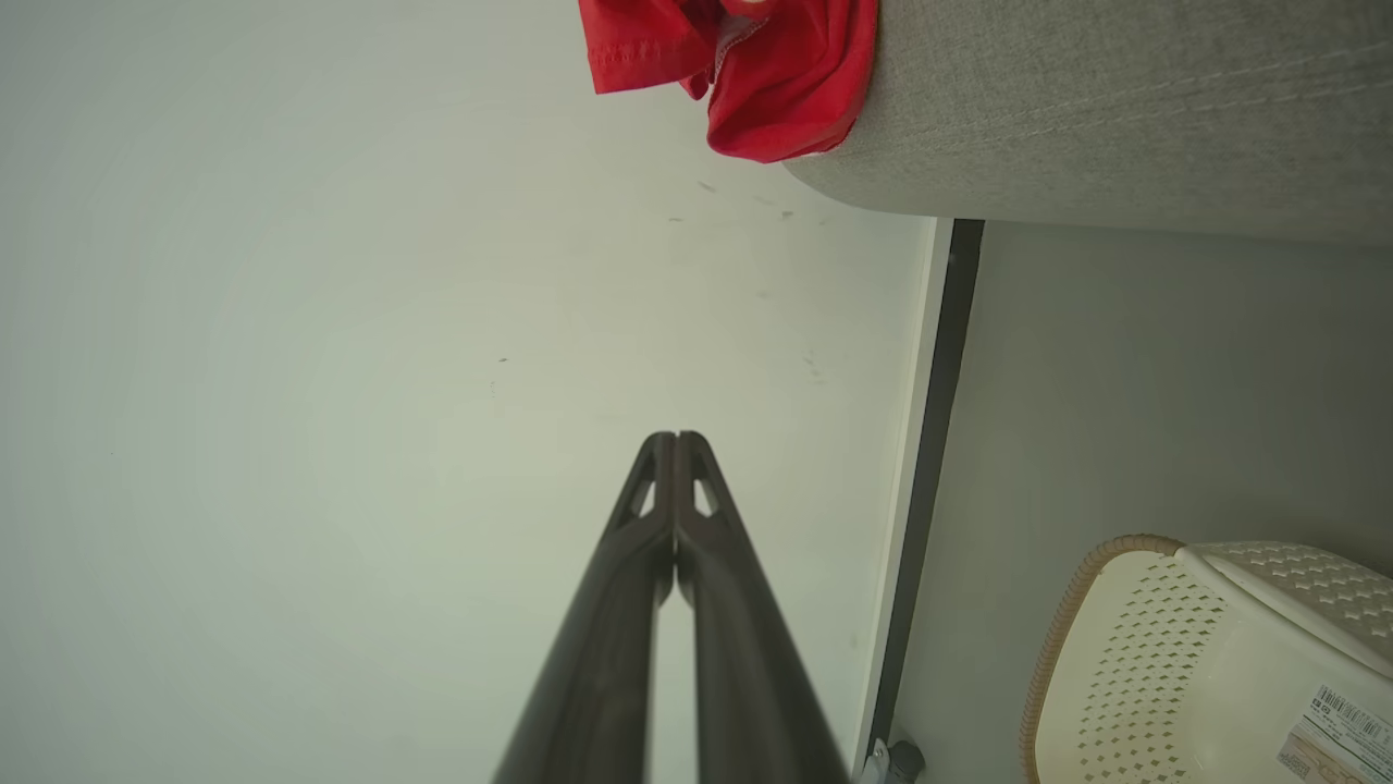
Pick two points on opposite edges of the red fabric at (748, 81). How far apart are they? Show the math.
Real span ~ 12.3 cm
Endpoints: (593, 81), (867, 81)
Apparent span = 867 - 593 = 274 px
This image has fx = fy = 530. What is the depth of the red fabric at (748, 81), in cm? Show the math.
Depth = focal length * real span / apparent span = 530 * 12.3 / 274 = 23.8 cm
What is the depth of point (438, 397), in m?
0.630
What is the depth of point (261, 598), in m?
0.706
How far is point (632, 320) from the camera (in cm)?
62.2
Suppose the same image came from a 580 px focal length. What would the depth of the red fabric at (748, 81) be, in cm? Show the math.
Depth = focal length * real span / apparent span = 580 * 12.3 / 274 = 26.0 cm
